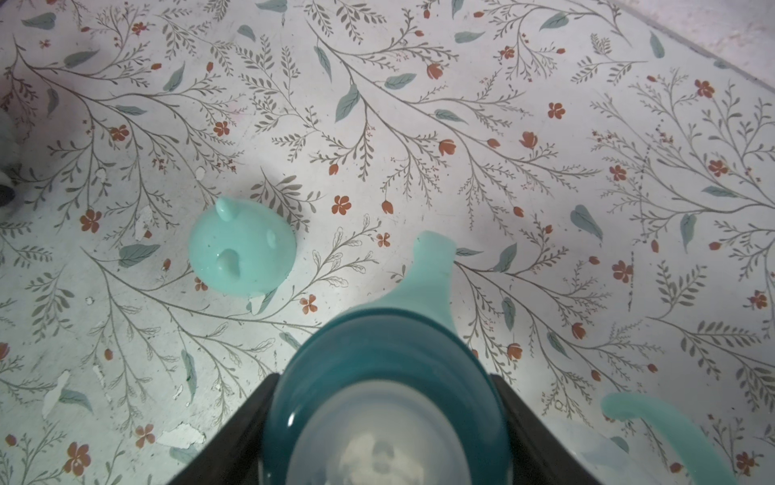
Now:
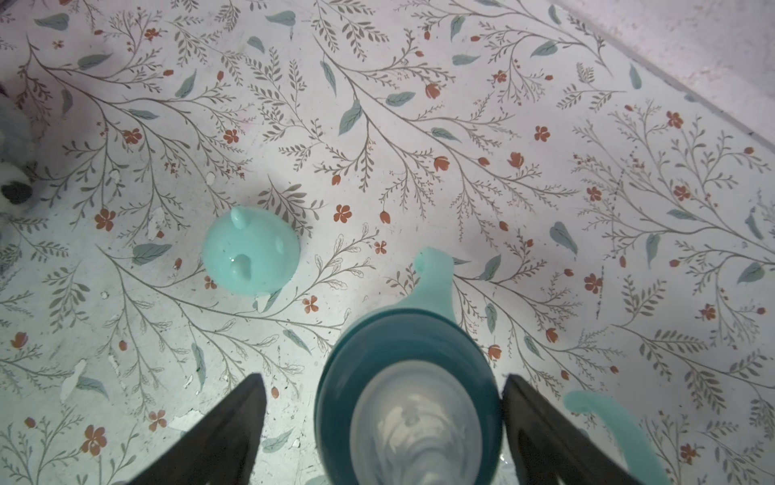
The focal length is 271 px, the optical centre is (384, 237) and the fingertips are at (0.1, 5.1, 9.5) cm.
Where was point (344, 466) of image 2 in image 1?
out of view
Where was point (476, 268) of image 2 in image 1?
[490, 259]
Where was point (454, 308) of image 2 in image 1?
[462, 305]
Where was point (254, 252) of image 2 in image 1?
[242, 246]
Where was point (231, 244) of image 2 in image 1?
[217, 238]
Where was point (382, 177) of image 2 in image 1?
[382, 164]
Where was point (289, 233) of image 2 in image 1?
[284, 227]
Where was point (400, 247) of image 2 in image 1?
[404, 239]
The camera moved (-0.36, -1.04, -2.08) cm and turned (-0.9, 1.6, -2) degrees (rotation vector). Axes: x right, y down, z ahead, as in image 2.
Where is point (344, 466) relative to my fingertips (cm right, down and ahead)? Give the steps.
In image 1: out of view, so can't triangulate
Depth by eye ~ 8.7 cm
Right of the camera ~ -1.3 cm
Down from the camera ~ 6.9 cm
Offset = (right, down, depth) - fingertips = (-1.3, 6.9, 8.7) - (0.1, 5.1, 9.5) = (-1.4, 1.8, -0.8) cm
Between the fingers? maybe
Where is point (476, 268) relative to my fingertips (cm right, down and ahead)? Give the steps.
In image 1: (490, 259)
Lens distortion: small
Corrected for the turn = (490, 259) rotated by (0.9, -1.6, 2) degrees = (480, 258)
Disparity in y = 258 - 268 = -10 px
Pixels from centre = 258 - 237 = 21 px
Depth = (focal length * move down - pixels from centre * move ahead) / disparity = (271 * (-1.04) - 21 * (-2.08)) / (-10) = (-281.84 - (-43.68)) / (-10) = -238.16 / (-10) = 23.8 cm
Right of the camera ~ 8.1 cm
Down from the camera ~ 2.5 cm
Offset = (right, down, depth) - fingertips = (8.1, 2.5, 23.8) - (0.1, 5.1, 9.5) = (8.0, -2.6, 14.3) cm
Between the fingers? no
